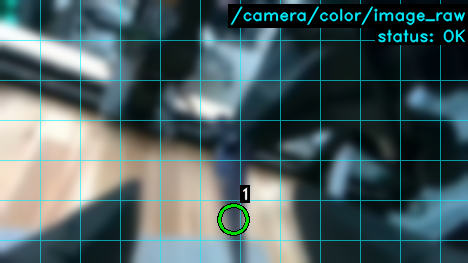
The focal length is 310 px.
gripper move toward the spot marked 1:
0.7 centimetres to the right, 2.5 centimetres down and 2.4 centimetres forward
